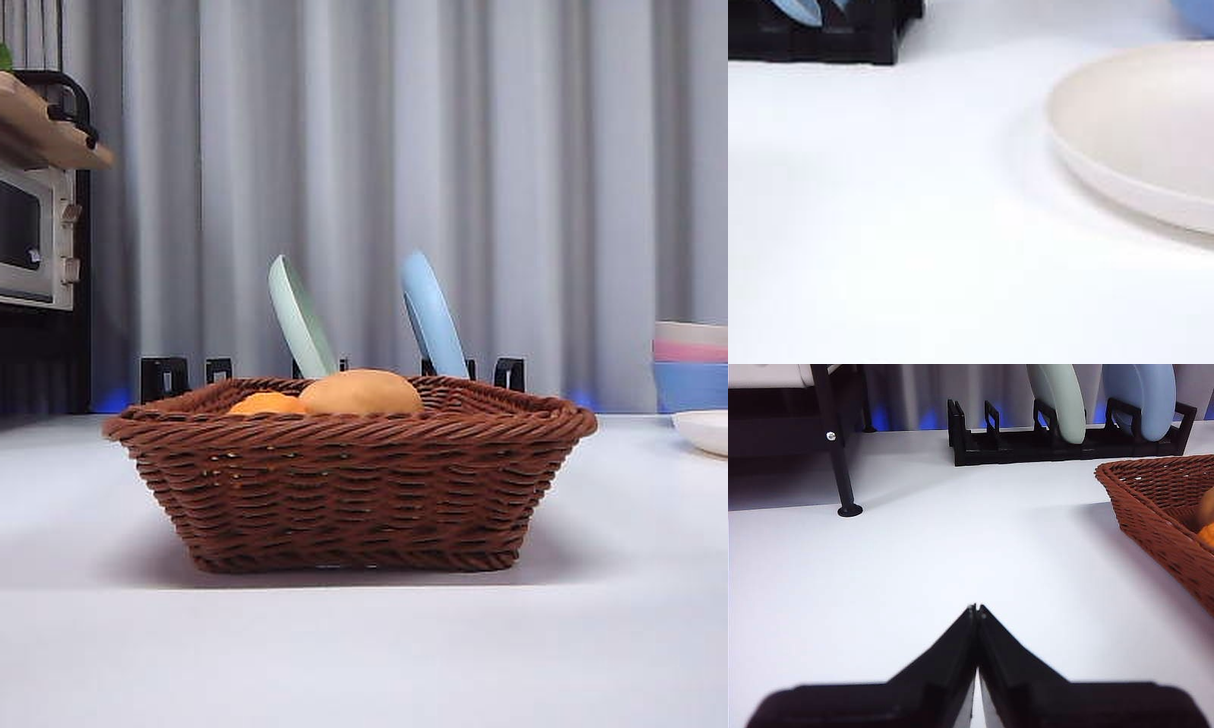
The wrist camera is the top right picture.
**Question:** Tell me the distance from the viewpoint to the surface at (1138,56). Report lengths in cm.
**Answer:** 50.9 centimeters

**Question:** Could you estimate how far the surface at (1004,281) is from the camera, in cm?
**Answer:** 35.5 centimeters

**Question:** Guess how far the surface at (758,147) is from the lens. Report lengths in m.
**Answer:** 0.475 meters

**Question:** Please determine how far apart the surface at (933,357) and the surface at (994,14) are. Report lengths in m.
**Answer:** 0.425 meters

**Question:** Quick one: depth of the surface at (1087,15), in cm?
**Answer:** 67.4 centimeters

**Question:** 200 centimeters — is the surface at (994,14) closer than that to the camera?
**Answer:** Yes

